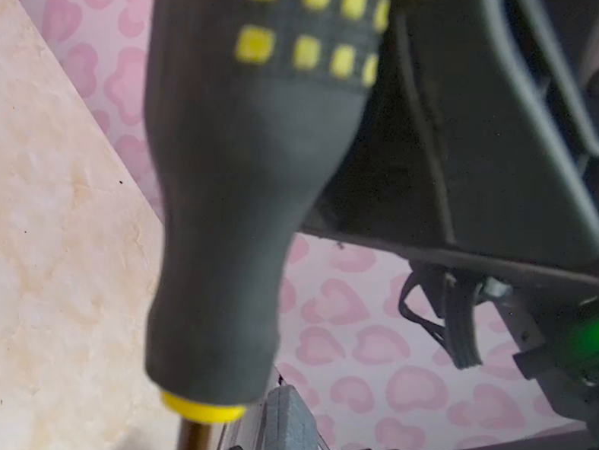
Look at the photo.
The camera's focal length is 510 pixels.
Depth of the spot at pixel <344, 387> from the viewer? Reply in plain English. 771 mm from the camera.
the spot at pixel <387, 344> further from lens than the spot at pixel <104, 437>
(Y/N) Y
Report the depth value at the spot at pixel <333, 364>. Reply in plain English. The depth is 761 mm.
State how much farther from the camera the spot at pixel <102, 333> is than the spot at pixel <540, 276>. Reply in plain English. Just about 322 mm.
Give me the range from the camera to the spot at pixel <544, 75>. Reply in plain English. Close to 81 mm.
